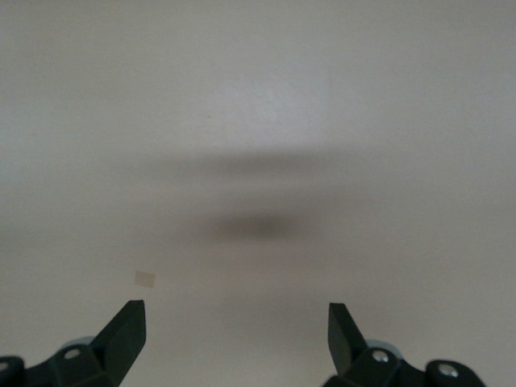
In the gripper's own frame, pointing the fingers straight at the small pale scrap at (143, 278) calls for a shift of 16.0 centimeters to the left and 10.0 centimeters down.
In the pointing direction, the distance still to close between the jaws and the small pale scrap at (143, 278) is 29.3 centimeters.
